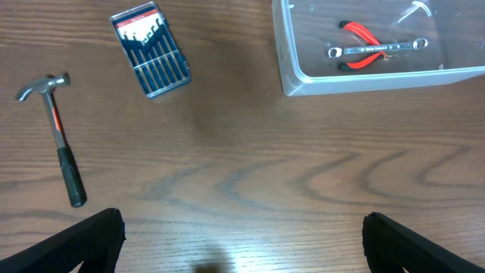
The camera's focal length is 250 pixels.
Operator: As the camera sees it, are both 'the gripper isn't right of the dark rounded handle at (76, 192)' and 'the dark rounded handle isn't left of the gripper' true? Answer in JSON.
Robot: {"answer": "no"}
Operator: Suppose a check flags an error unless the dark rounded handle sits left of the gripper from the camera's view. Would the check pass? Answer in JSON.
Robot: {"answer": "yes"}
